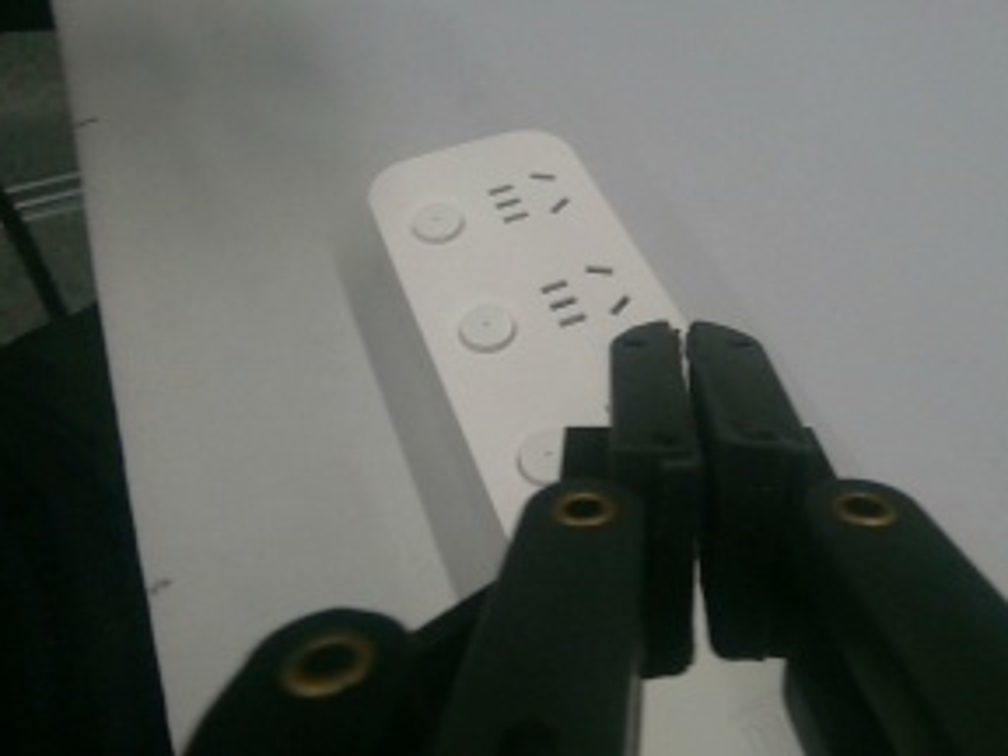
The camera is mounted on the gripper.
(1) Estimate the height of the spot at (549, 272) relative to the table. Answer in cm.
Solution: 3.2
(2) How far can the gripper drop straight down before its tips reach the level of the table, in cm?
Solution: 10.4
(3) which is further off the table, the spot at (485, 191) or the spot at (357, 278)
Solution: spot at (485, 191)
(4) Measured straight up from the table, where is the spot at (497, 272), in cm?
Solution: 3.2
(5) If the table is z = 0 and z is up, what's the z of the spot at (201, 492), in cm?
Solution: 0.0
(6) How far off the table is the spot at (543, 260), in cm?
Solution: 3.2
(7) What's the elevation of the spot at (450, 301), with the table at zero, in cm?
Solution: 3.2
